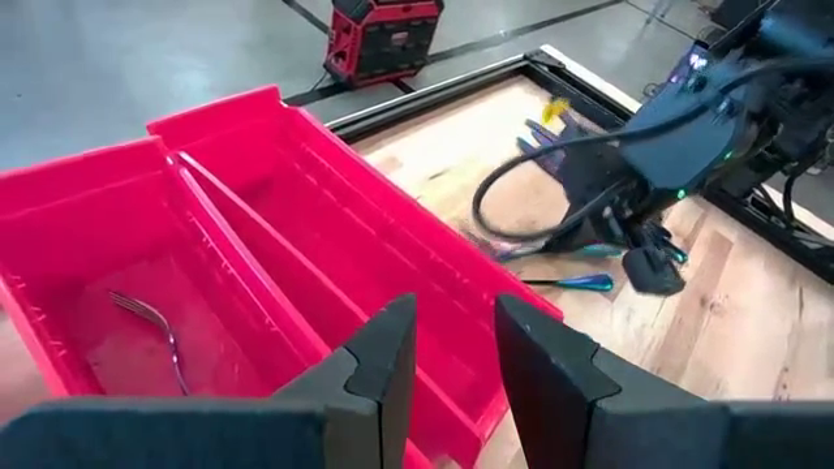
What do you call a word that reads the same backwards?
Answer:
It is called a palindrome.
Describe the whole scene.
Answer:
Two dark gripper fingers are in the foreground, in front of pinkish-red bins on a wooden tabletop, with a fork lying in the left one. On the right, a dark robot arm with a looping cable is over the table near some shiny bluish utensils. A red and black boxy device sits on the grey floor in the background.
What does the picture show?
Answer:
A dark gripper is held over pinkish-red bins, one with a fork in it, while another robot arm reaches over the same wooden table.
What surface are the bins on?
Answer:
They are on a light wooden tabletop.
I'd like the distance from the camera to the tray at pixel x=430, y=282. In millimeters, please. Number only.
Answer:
325
